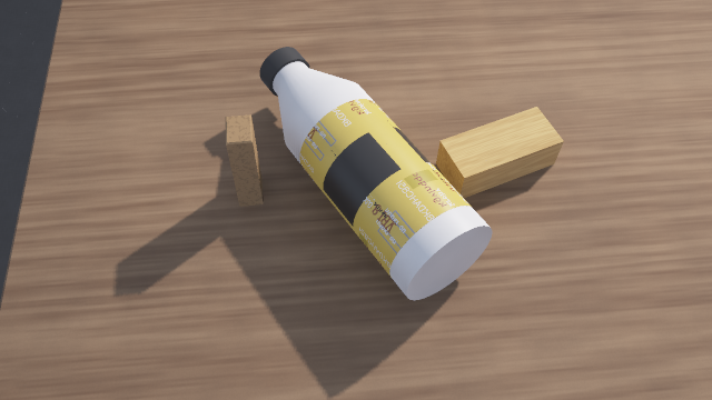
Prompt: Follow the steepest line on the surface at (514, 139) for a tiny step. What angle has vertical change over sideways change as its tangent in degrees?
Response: 0°

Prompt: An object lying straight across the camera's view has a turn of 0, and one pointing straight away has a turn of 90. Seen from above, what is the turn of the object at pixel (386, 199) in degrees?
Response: 55°

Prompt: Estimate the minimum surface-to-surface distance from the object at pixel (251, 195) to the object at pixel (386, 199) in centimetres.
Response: 1.8 cm

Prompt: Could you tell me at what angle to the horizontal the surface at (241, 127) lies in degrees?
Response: 0°

